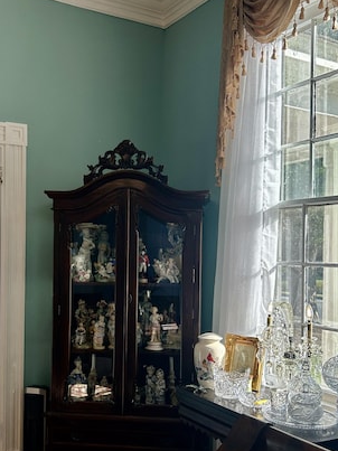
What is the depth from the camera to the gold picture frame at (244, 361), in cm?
220.3
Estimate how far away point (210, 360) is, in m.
2.359
